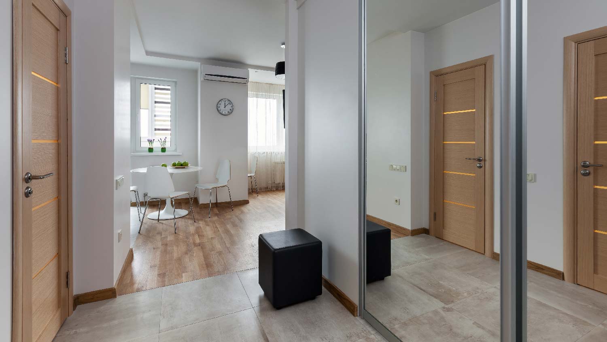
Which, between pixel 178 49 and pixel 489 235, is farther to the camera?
pixel 178 49

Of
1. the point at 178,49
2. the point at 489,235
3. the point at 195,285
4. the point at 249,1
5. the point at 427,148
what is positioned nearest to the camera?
the point at 489,235

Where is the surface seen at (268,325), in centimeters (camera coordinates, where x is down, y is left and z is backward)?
(100, 23, -195)

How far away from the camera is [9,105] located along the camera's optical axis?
1276mm

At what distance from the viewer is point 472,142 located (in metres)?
1.30

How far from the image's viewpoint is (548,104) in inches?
40.1

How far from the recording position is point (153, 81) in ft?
19.4

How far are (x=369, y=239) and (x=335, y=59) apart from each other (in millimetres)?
1331

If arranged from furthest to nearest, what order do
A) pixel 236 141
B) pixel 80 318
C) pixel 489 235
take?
pixel 236 141 → pixel 80 318 → pixel 489 235

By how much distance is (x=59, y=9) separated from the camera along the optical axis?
1880 mm

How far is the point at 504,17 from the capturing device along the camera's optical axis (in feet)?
3.70

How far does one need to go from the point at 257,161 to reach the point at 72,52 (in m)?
5.39

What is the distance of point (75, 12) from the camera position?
6.89 feet

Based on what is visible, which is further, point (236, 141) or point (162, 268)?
point (236, 141)

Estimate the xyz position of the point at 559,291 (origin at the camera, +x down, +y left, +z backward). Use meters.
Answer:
(0.41, -0.86, -1.01)

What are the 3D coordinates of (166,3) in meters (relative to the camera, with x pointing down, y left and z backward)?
(-1.86, 1.52, -3.34)

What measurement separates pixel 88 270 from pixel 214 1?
286 centimetres

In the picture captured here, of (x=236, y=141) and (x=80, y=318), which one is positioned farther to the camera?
(x=236, y=141)

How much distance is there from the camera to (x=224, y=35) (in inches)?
170

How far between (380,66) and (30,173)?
78.1 inches

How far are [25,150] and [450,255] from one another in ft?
6.82

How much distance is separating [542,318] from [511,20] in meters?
1.06

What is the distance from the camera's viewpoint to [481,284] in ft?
4.15
